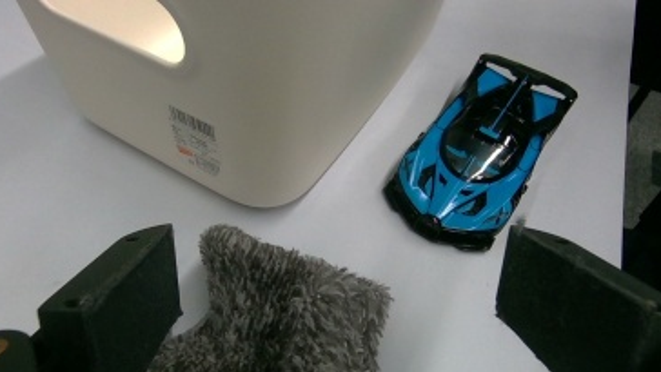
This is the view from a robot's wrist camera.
Is the blue toy car narrower than a width of 3 centimeters? Format: JSON
Answer:
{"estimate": false}
which way should the blue toy car move sideways to be horizontally centered in the image? one word please. Format: JSON
Answer:
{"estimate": "left"}
